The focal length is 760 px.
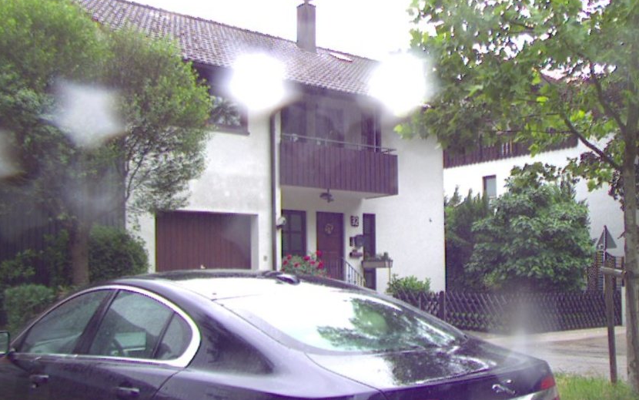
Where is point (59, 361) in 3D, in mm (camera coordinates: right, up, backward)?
(-1514, -914, -4503)

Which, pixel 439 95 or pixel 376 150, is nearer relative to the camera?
pixel 439 95

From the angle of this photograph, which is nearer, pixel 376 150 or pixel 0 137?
pixel 0 137

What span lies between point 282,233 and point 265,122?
2443 mm

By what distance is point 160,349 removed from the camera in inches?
143

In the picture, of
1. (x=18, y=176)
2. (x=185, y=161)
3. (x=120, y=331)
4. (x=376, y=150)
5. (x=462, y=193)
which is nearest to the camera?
(x=120, y=331)

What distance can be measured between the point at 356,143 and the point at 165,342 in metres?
17.5

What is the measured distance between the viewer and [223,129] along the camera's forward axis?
16911 mm

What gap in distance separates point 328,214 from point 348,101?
3.01 metres

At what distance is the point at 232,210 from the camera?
16.9 m

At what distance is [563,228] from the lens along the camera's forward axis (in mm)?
18431

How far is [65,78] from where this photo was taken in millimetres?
11361

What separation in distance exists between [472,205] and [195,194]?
16.6m

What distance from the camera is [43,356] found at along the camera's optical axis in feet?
15.3

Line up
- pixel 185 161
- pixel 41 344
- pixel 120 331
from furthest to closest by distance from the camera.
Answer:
pixel 185 161 > pixel 41 344 > pixel 120 331

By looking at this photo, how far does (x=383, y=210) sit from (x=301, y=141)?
423 centimetres

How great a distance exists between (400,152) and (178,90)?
10965 mm

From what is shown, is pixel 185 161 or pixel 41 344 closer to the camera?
pixel 41 344

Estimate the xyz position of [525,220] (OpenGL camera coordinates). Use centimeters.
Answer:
(511, -50, -1873)

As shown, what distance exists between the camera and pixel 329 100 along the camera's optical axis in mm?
20462

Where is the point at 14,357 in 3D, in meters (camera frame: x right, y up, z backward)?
(-1.88, -0.94, -4.77)

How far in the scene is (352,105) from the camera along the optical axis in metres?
20.9

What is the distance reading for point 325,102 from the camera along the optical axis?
66.8 feet
